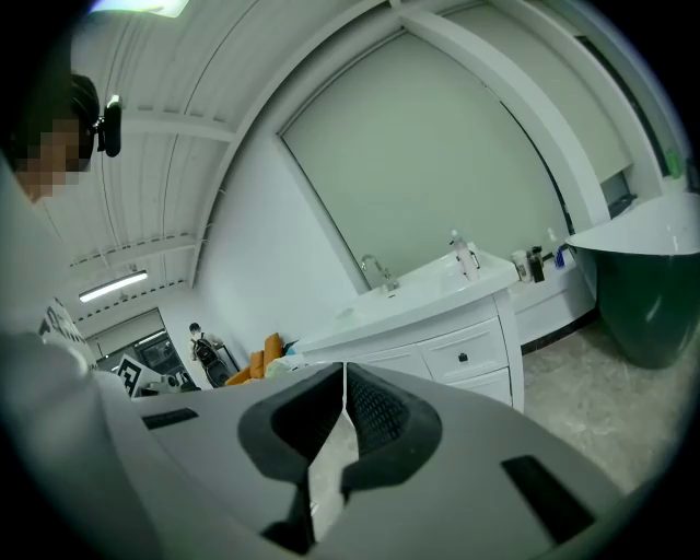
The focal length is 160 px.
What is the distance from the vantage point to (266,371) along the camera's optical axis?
126.2 cm

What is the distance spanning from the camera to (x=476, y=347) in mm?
463

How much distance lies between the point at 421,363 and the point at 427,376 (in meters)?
0.07

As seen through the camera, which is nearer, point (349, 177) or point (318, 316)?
point (349, 177)

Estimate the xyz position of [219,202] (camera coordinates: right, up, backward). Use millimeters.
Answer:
(-1718, 1019, -1718)

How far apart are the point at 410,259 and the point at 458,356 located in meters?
0.75

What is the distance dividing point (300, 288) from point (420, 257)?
3.254 ft

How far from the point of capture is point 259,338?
203.0 cm

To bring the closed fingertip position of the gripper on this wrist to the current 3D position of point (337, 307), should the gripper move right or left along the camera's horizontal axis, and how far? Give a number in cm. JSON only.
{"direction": "left", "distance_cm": 9.2}

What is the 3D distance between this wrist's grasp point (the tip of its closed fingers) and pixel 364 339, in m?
0.59

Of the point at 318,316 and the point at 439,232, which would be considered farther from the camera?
the point at 318,316

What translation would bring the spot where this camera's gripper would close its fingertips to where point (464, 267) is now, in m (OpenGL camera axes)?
(0.386, 0.096, -0.378)

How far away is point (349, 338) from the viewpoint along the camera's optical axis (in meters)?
0.65

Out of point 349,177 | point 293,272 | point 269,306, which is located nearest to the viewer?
point 349,177

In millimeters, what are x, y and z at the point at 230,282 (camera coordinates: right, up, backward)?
(-1676, -34, -2016)

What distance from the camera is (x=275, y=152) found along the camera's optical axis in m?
1.16

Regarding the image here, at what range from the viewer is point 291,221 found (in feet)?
4.09

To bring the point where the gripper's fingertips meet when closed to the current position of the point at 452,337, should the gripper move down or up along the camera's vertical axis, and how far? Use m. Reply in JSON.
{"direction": "down", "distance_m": 0.142}

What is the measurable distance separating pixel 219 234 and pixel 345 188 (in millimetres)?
1896

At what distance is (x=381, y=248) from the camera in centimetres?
118.4

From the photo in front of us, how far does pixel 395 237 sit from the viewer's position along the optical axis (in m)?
1.12

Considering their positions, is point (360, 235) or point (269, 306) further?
point (269, 306)

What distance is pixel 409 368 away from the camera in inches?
23.76

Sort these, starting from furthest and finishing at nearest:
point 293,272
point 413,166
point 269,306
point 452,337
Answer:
point 269,306 → point 293,272 → point 413,166 → point 452,337

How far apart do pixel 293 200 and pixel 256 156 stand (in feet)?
2.44

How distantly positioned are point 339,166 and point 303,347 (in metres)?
1.28

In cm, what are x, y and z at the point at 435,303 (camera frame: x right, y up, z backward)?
(25.7, -7.0, -46.0)
